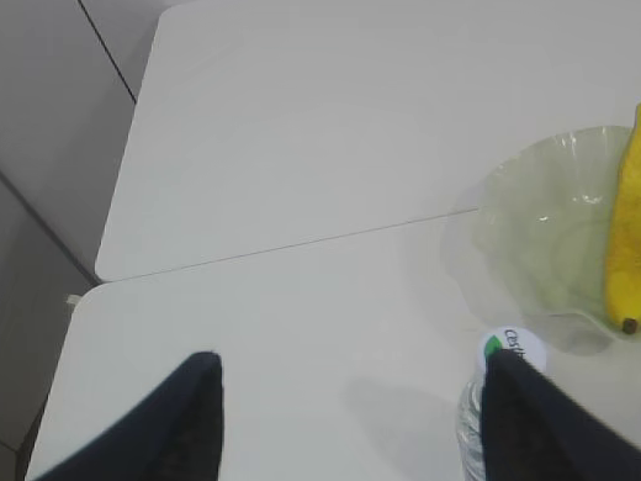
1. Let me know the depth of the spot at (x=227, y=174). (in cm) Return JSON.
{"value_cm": 69.8}
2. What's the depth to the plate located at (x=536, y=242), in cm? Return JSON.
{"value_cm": 51.7}
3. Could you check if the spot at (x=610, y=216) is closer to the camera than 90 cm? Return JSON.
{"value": true}
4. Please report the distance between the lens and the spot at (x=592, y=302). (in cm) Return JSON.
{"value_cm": 46.9}
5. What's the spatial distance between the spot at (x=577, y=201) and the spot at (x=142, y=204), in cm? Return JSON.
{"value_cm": 46.1}
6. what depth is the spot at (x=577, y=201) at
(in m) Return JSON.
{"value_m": 0.531}
